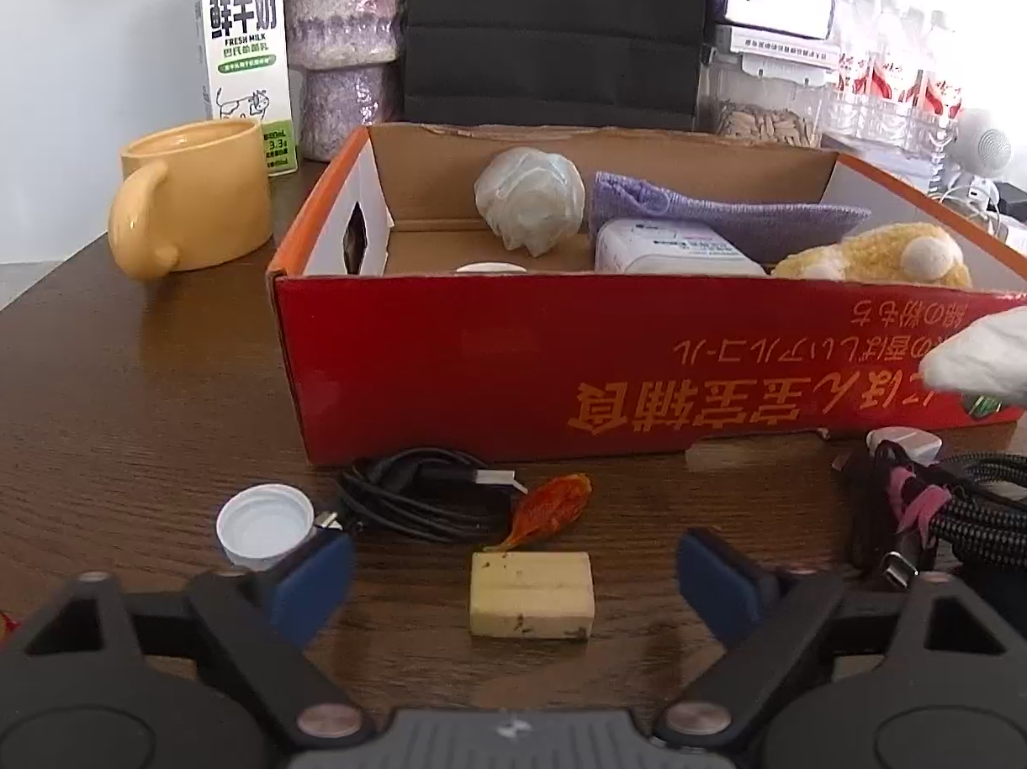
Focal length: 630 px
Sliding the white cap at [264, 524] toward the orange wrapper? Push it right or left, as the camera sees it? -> Right
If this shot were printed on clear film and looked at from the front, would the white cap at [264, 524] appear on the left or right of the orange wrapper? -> Left
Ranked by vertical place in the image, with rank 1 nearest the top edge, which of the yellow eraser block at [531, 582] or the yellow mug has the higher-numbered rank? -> The yellow eraser block
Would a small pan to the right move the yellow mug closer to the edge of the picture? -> Yes
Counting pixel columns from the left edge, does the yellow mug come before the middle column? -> Yes
